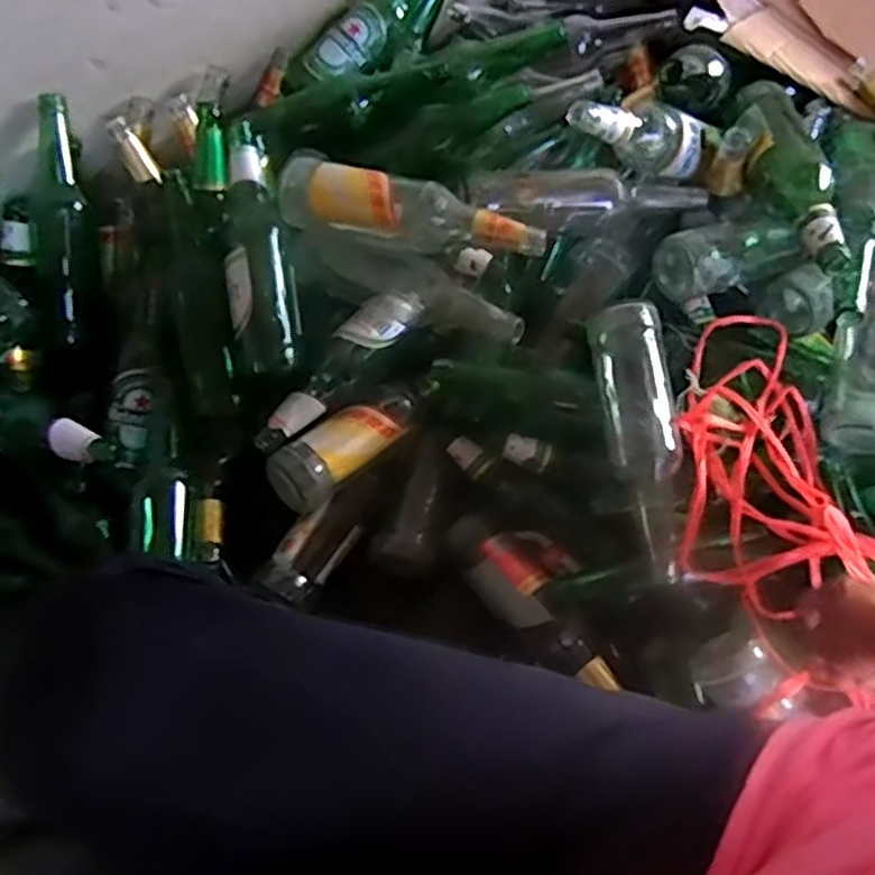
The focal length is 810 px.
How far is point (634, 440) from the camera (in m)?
0.733
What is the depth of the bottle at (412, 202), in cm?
79.6
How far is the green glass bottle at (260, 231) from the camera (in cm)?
83.1
